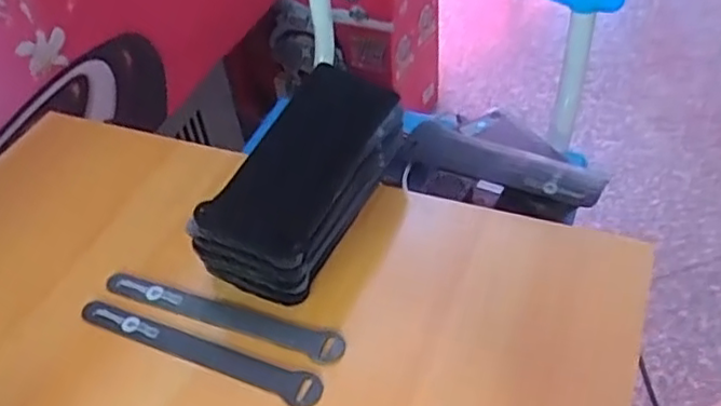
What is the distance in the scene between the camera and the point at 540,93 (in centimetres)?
175.5

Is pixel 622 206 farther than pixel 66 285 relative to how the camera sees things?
Yes

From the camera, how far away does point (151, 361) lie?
50.6 cm

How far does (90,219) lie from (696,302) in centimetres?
102.1

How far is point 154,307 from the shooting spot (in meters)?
0.54

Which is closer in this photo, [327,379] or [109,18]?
[327,379]

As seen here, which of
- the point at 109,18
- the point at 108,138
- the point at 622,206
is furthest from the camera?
the point at 622,206

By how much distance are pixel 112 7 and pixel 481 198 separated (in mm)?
650

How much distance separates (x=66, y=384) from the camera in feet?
1.65

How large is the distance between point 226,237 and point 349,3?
99.2 cm

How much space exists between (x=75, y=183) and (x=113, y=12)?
477 millimetres

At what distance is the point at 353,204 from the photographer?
539 millimetres

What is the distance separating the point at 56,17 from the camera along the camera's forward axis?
1.00 meters

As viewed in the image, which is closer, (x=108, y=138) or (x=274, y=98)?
(x=108, y=138)

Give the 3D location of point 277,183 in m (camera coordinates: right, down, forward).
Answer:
(-0.060, -0.015, 0.506)

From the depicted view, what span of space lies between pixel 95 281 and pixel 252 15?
57.6cm

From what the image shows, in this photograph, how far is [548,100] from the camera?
171.0 centimetres

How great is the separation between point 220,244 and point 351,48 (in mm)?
1035

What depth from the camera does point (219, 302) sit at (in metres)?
0.54

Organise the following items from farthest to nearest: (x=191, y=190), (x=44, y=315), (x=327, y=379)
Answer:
(x=191, y=190), (x=44, y=315), (x=327, y=379)

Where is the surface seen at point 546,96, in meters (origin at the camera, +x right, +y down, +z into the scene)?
(0.462, -0.264, 1.730)

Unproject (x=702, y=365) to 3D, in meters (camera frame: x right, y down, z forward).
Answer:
(0.535, 0.254, 1.090)

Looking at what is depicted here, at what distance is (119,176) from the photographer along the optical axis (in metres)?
0.63
